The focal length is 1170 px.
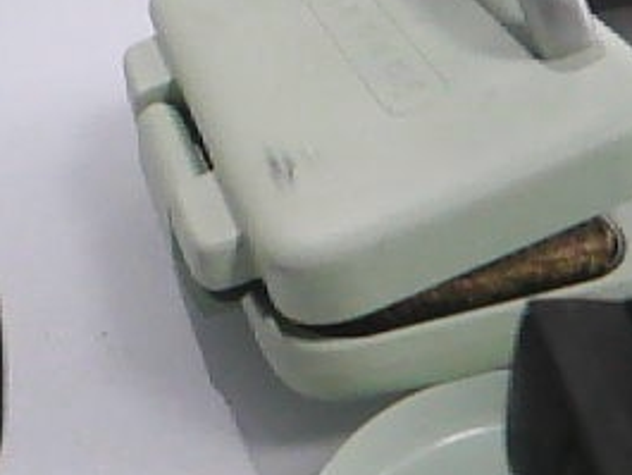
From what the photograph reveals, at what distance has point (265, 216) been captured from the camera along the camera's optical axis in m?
0.427

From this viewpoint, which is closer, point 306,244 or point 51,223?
point 306,244

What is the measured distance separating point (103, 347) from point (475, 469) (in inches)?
6.74

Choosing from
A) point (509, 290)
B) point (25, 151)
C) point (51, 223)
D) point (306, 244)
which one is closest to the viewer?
point (306, 244)

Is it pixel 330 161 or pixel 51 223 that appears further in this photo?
pixel 51 223

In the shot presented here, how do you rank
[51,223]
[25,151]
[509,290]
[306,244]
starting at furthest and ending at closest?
[25,151]
[51,223]
[509,290]
[306,244]

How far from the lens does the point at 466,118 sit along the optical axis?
43.5 cm

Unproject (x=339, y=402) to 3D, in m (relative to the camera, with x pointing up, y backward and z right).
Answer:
(-0.066, -0.487, 0.009)

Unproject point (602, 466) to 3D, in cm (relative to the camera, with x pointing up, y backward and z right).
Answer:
(-1.7, -9.2, 2.1)

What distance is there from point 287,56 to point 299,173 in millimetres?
82

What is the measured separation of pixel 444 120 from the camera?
43.8 cm

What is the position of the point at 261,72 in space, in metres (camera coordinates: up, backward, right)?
(0.070, -0.497, -0.023)

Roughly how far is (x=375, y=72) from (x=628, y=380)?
381 mm

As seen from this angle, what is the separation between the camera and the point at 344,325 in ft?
1.423

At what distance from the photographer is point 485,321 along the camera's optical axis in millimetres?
441

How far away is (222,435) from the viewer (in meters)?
0.474

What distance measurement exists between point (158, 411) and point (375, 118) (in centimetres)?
15.0

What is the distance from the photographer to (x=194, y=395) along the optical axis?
49.3cm

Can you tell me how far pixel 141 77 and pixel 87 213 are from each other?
0.304 feet

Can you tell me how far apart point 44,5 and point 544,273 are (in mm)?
492

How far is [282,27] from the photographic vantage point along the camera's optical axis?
0.520 m

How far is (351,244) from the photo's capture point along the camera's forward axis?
0.410m
